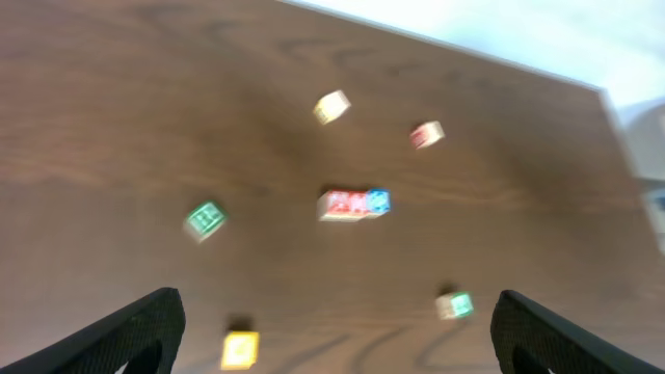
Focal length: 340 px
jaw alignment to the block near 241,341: 0.10m left, 0.23m down.
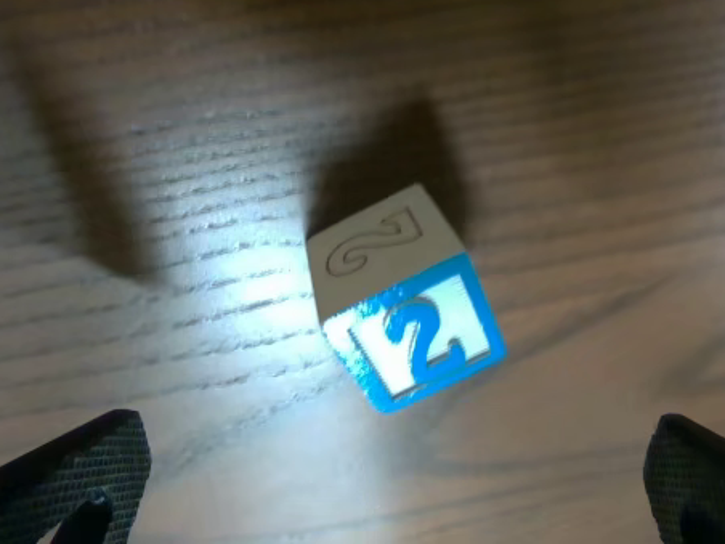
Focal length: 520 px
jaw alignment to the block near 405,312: 0.00m right, 0.02m up.
